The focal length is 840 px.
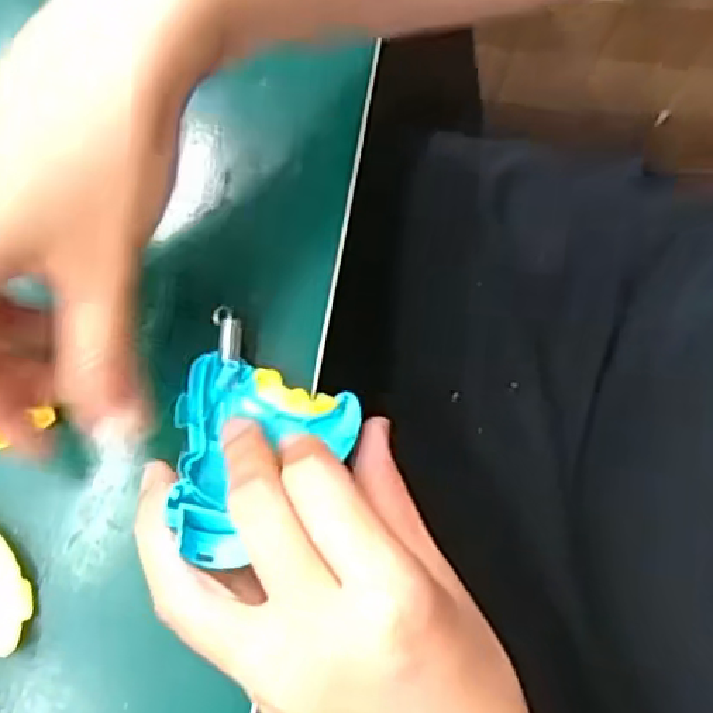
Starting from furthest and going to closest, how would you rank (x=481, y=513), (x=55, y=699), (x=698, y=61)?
(x=698, y=61) → (x=481, y=513) → (x=55, y=699)

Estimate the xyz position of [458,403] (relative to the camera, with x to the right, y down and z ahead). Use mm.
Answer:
(46, 21, 393)

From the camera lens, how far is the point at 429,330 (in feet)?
1.307

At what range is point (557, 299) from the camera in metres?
0.394

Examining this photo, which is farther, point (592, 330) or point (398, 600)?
point (592, 330)

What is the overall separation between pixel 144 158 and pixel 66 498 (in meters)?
0.124

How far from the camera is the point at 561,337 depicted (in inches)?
15.36

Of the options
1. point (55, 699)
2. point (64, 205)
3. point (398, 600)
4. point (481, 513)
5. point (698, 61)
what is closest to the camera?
point (64, 205)

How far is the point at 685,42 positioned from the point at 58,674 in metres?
0.508

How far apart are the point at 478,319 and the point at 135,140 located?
228 mm

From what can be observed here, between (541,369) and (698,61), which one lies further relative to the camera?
(698,61)

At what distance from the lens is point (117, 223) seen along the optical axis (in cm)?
20.4

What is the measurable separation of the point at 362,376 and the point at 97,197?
21.2 cm

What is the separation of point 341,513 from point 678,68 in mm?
456

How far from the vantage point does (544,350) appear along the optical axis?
1.283ft

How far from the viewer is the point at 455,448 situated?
38.7 cm

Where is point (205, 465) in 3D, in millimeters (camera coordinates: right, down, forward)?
(-49, 35, 268)

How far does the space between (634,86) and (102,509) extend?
469 mm

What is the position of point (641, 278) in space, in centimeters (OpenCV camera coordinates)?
(12.7, -3.6, 38.9)

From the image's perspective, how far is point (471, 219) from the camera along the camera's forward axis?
0.406 meters

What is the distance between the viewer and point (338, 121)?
1.035 feet

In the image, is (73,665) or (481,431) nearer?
(73,665)

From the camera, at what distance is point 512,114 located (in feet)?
1.960
